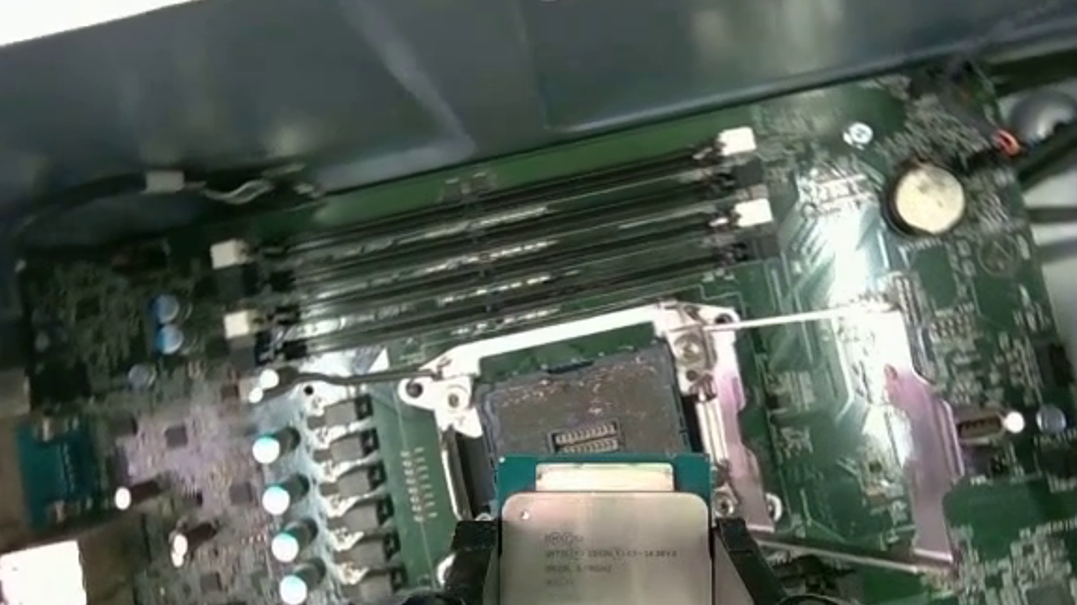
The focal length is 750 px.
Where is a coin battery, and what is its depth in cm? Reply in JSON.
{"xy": [929, 193], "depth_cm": 21.6}
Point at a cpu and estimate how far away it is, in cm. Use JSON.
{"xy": [600, 579], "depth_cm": 15.0}
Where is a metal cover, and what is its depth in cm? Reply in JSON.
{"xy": [929, 450], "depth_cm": 21.5}
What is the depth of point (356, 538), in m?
0.219
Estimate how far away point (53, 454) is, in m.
0.218
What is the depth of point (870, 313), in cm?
22.0
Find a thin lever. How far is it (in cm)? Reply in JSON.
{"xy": [798, 315], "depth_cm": 22.1}
